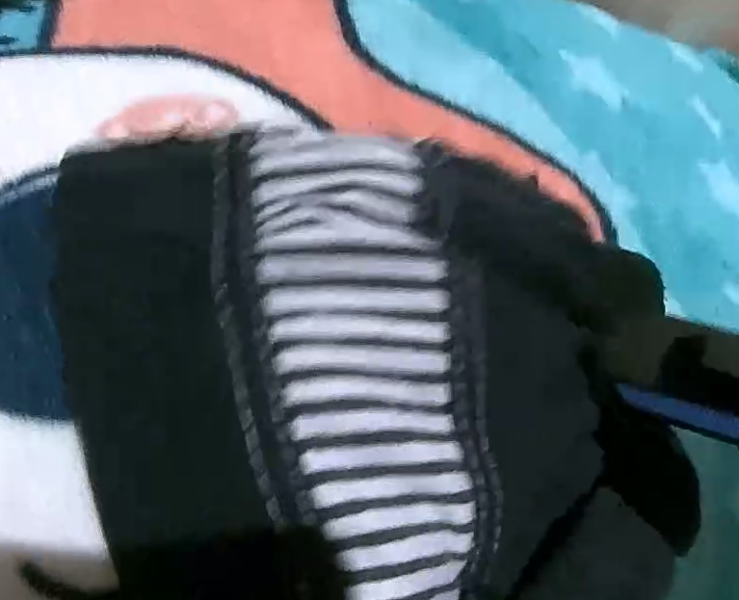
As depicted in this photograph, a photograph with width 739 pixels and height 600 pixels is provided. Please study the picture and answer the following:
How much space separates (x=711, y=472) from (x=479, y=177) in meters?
0.151

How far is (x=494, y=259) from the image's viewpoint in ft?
0.481

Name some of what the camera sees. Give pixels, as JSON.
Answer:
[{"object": "pants", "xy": [365, 414]}]

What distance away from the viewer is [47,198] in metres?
0.161

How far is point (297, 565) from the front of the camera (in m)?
0.104

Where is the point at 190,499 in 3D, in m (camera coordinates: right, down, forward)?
(-0.037, 0.040, 0.112)

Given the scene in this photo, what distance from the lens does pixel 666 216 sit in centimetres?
28.2

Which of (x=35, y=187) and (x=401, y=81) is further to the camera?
(x=401, y=81)

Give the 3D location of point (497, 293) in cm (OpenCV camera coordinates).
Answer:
(3.1, -0.2, 14.4)

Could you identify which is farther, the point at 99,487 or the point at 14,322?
the point at 14,322

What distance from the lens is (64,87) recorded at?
185 mm

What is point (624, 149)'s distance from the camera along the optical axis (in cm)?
30.0

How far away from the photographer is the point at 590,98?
31.5 cm

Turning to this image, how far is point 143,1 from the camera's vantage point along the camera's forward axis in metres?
0.222

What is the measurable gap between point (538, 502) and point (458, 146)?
0.157 meters

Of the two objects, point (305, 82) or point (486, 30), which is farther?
point (486, 30)

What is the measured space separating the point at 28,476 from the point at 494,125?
0.230 m

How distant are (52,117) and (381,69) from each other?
0.136 m
